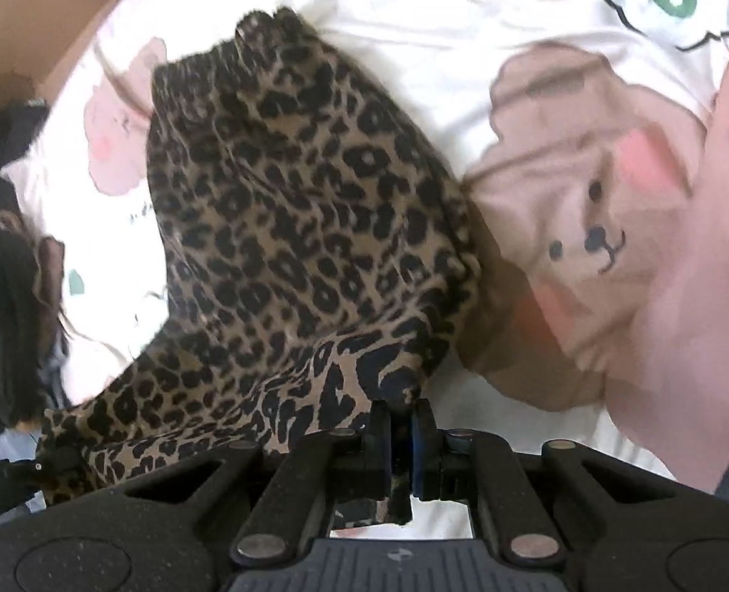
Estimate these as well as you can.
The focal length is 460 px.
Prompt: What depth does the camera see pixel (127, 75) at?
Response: 0.449 m.

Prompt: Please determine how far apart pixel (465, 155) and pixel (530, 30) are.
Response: 0.091 m.

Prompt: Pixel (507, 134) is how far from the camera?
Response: 0.252 m.

